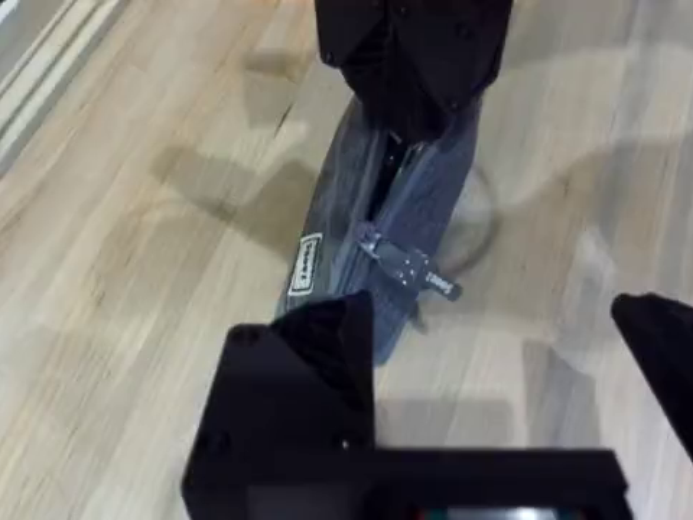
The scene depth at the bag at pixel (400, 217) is 27 centimeters.
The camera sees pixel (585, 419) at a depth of 31 centimeters.
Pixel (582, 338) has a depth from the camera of 33 centimeters.
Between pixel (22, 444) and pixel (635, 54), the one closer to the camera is pixel (22, 444).
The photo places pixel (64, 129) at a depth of 40 centimeters.
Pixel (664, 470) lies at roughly 30 centimeters from the camera.
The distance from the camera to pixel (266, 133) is 39 centimeters.
